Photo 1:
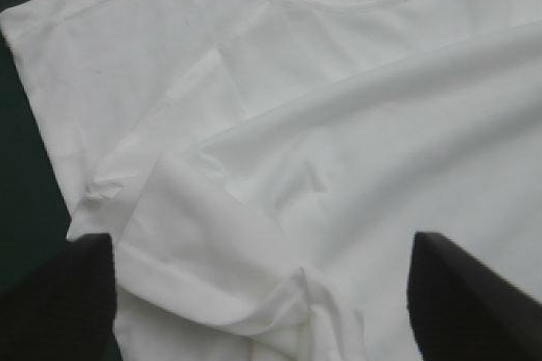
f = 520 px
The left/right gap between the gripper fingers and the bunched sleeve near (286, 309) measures 1.4 centimeters to the right.
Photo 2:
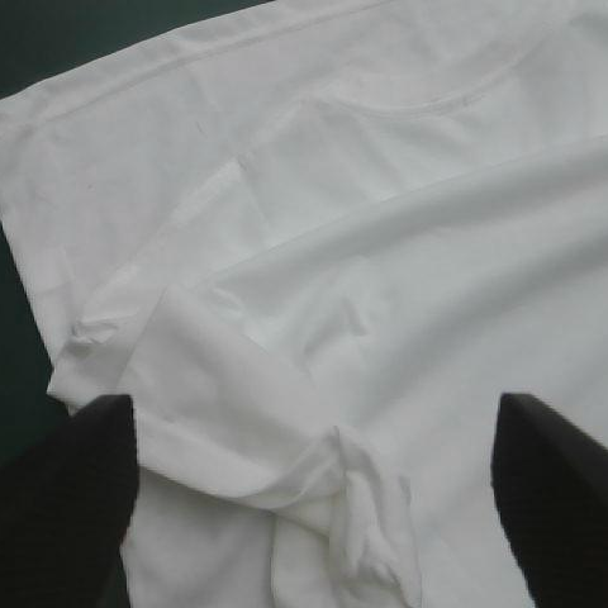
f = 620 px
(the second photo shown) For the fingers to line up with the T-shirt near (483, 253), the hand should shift 9.0 centimeters to the right.
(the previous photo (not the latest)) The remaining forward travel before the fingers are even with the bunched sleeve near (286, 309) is 14.1 centimeters.
